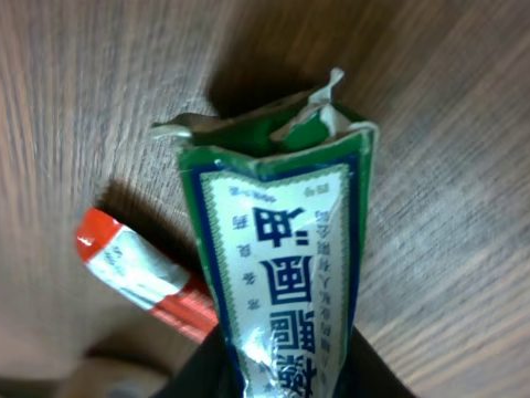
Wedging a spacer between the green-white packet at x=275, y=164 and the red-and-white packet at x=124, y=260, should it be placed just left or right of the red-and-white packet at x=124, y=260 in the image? right
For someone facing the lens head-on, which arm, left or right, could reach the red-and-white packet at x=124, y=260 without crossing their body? right
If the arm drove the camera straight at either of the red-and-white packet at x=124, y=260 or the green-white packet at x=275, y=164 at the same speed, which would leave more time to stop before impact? the red-and-white packet
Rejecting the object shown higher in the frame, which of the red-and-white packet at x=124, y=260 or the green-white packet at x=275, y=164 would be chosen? the red-and-white packet
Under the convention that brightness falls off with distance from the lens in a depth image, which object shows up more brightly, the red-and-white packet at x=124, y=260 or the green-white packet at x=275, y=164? the green-white packet
